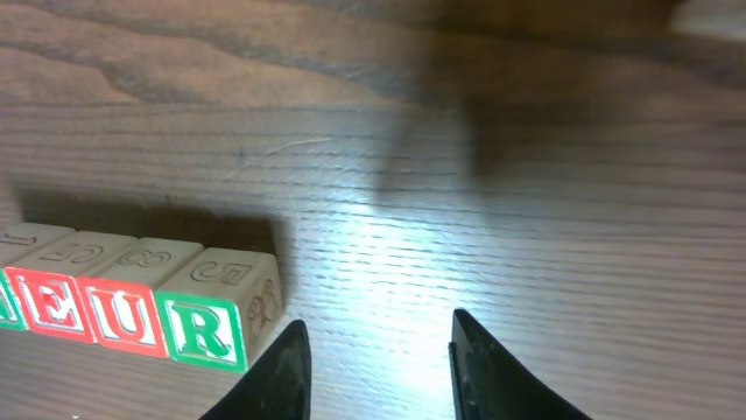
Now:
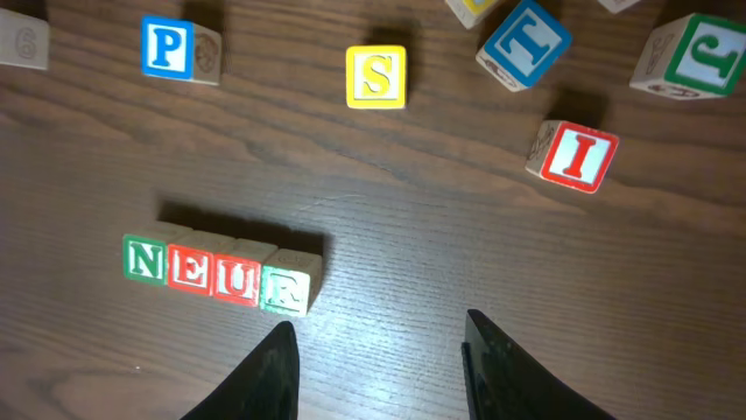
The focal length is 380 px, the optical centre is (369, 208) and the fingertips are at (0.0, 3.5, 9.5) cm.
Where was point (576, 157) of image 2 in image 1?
out of view
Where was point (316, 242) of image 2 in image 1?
[262, 231]
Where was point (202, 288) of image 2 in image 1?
[79, 333]
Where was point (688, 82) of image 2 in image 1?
out of view
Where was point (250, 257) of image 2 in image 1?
[136, 277]
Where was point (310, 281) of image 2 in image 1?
[242, 311]
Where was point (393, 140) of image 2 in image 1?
[362, 14]
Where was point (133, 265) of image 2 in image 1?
out of view
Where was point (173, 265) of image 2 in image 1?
[25, 299]
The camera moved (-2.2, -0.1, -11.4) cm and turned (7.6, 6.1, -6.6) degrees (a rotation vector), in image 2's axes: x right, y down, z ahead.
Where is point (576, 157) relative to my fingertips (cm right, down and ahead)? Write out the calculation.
In image 1: out of view, so can't triangulate
Depth ≈ 18.6 cm
Right of the camera = (x - centre x) · depth / focal length = (576 - 369) · 18.6 / 380 = 10.1 cm
Down from the camera = (y - centre y) · depth / focal length = (157 - 208) · 18.6 / 380 = -2.5 cm
From the fingertips = (right, down, depth) - fingertips = (10.1, -2.5, 18.6) - (0.0, 3.5, 9.5) = (10.1, -6.0, 9.1) cm
Would the fingertips close on that exact spot? no
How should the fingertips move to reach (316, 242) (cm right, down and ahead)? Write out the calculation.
In image 1: (262, 231)
Lens distortion: small
With the camera's turn undone = (262, 231) rotated by (-7.6, -6.1, 6.6) degrees = (210, 268)
Shift in x = 210 - 316 = -106 px
Pixels from centre = 210 - 369 = -159 px
Depth = (focal length · move right - pixels from centre · move ahead) / shift = (380 · (-2.2) - (-159) · (-11.4)) / (-106) = (-836 - 1812.6) / (-106) = -2648.6 / (-106) = 25.0 cm
Right of the camera = (x - centre x) · depth / focal length = (316 - 369) · 25.0 / 380 = -3.5 cm
Down from the camera = (y - centre y) · depth / focal length = (242 - 208) · 25.0 / 380 = 2.2 cm
From the fingertips = (right, down, depth) - fingertips = (-3.5, 2.2, 25.0) - (0.0, 3.5, 9.5) = (-3.5, -1.3, 15.5) cm
Would the fingertips close on that exact spot? no
